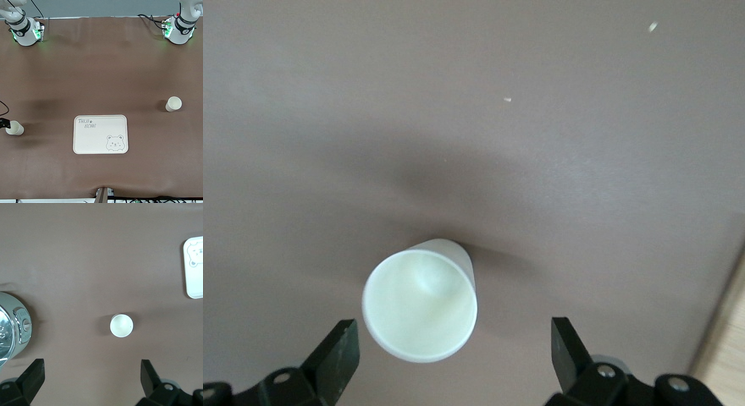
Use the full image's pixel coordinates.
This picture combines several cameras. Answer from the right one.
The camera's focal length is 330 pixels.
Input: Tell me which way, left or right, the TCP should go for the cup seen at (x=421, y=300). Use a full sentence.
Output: Compared with the jaws, the cup seen at (x=421, y=300) is off to the left.
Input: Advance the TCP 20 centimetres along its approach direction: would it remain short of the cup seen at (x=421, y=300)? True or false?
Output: false
